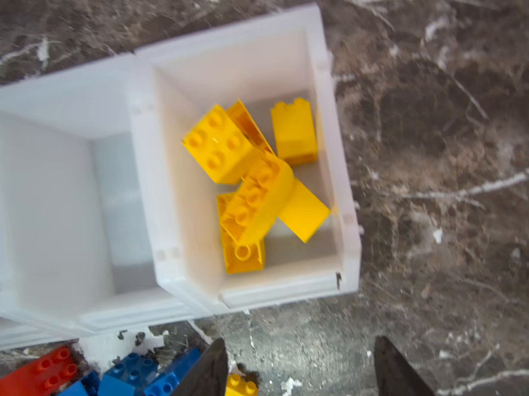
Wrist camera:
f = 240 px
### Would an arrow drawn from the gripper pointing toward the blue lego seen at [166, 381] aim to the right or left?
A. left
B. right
A. left

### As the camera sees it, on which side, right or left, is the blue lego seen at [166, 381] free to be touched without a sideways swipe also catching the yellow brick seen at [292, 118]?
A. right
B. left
B. left

